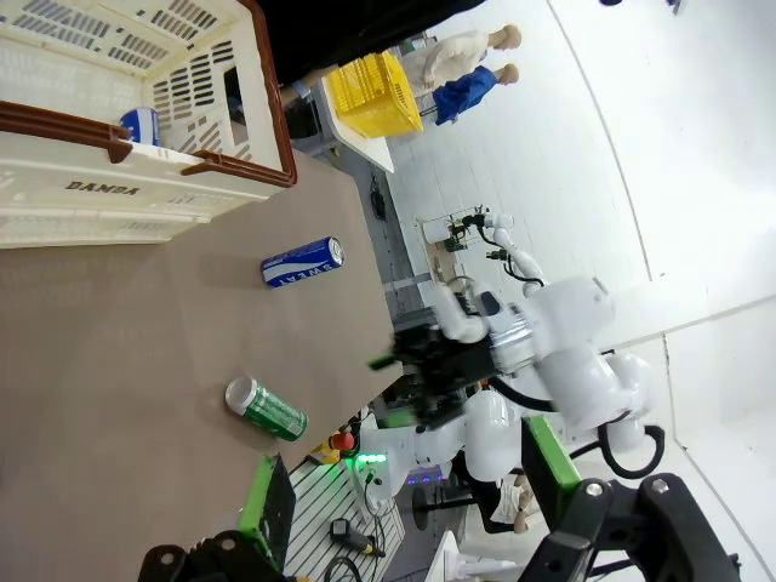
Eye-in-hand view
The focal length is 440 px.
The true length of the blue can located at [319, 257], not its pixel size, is 140 mm.
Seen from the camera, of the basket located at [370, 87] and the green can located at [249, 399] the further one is the basket.
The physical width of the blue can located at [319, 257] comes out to 49 mm.
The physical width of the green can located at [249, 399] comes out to 48 mm.
